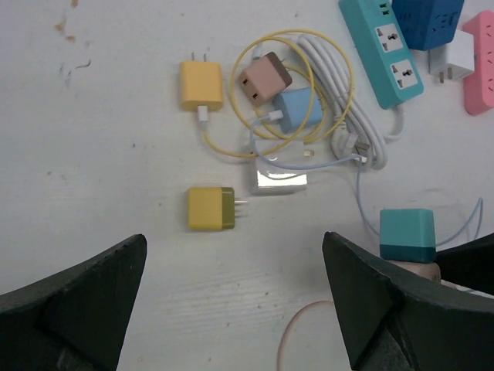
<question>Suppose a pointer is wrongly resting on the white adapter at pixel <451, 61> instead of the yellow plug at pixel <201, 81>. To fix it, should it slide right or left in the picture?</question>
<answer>left</answer>
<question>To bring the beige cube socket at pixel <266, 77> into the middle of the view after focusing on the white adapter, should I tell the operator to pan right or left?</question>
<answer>left</answer>
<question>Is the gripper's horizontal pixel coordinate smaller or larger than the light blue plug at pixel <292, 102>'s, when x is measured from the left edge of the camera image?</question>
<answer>smaller</answer>
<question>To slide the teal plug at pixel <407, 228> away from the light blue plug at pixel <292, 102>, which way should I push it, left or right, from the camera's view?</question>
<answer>right</answer>
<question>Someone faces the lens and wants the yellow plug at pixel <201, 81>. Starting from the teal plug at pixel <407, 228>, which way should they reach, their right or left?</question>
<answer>right</answer>
